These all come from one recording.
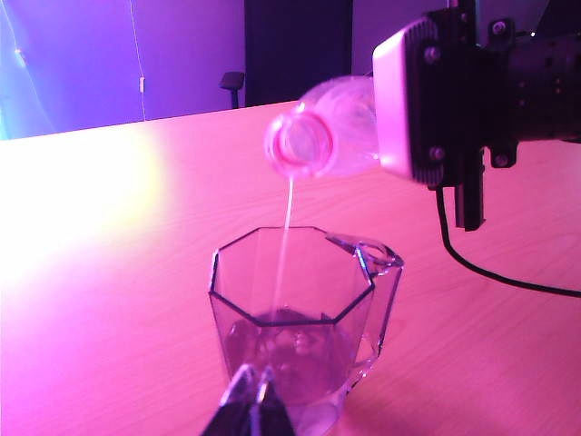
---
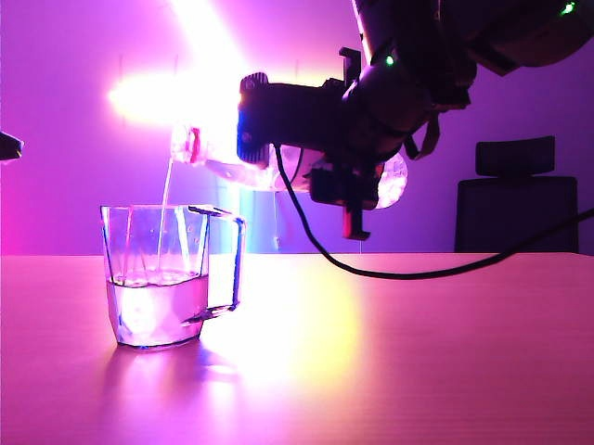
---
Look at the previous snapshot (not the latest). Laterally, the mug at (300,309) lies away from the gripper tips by 0.9 centimetres to the right.
